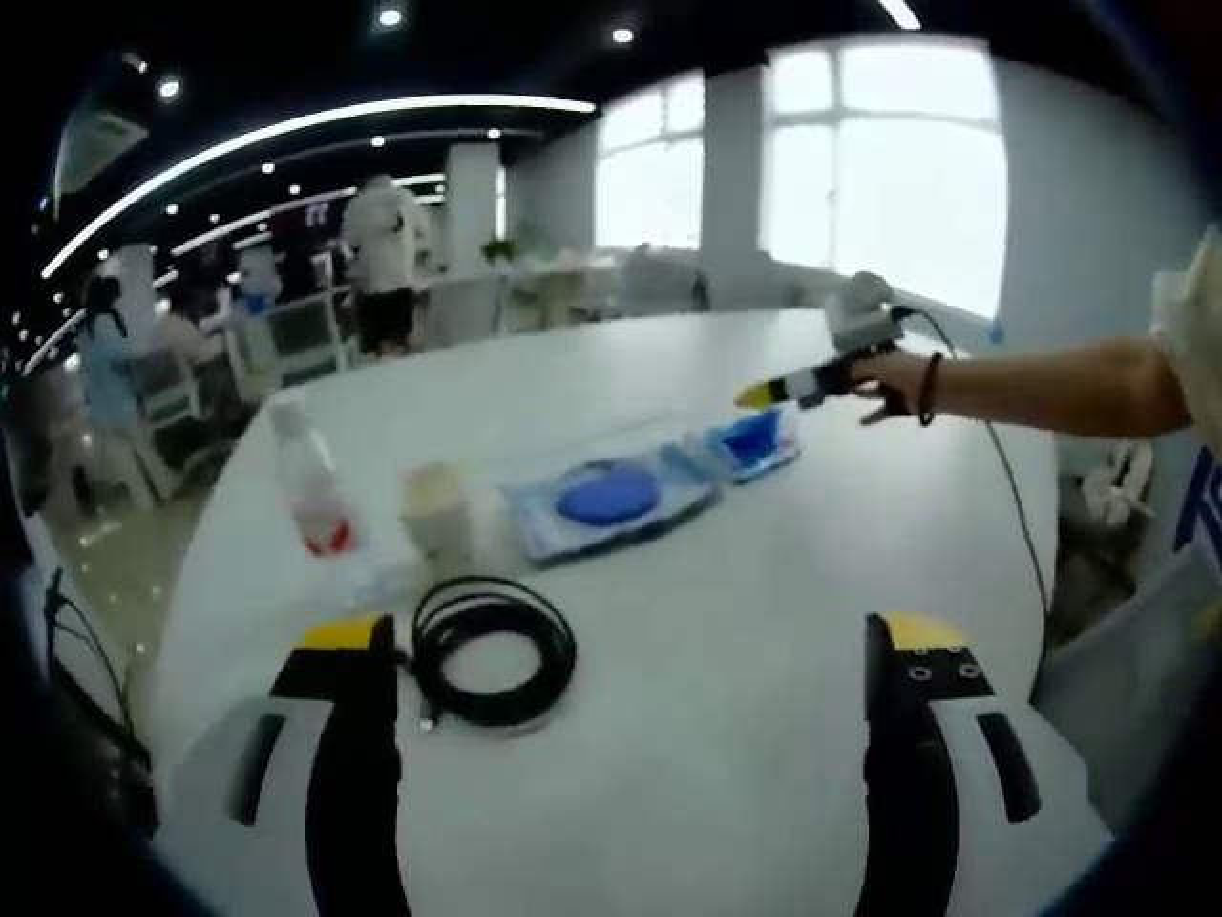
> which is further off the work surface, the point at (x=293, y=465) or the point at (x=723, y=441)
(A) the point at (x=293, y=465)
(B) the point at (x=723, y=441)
A
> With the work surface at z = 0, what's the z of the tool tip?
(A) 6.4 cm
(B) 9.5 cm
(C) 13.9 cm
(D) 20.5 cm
C
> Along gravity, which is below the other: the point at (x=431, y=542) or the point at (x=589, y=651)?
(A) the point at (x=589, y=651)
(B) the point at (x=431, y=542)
A
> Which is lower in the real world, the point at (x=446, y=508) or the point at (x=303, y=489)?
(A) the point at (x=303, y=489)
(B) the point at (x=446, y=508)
B
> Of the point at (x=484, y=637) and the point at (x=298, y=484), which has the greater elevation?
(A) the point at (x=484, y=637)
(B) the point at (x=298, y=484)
B
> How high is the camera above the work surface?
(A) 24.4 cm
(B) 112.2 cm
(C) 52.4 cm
A
